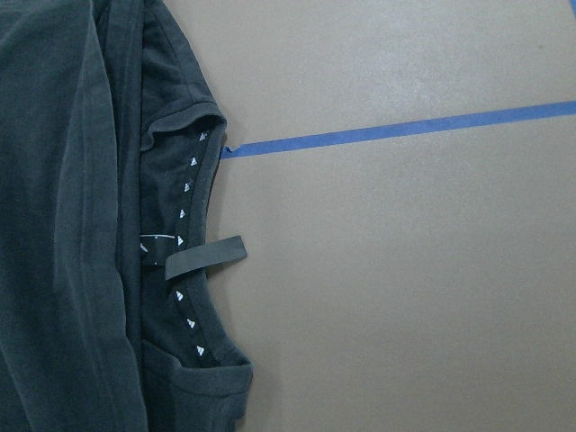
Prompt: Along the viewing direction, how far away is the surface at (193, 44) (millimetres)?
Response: 351

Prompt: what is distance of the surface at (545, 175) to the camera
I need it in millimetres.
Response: 269

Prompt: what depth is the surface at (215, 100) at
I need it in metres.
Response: 0.328

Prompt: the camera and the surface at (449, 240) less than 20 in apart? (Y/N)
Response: Y

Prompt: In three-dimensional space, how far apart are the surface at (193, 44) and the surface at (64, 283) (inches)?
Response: 8.5

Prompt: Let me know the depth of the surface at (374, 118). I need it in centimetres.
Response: 30.1

